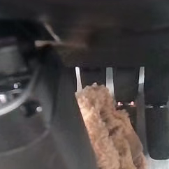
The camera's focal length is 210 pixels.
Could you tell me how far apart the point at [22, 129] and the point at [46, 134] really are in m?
Approximately 0.007 m.

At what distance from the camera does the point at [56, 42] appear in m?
Approximately 0.065 m.

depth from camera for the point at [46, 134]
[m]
Approximately 0.061 m.

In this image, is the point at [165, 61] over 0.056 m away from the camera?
Yes.

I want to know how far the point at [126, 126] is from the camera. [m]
Approximately 0.107 m.

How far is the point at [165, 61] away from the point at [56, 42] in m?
Approximately 0.037 m.

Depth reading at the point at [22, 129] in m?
Approximately 0.059 m.

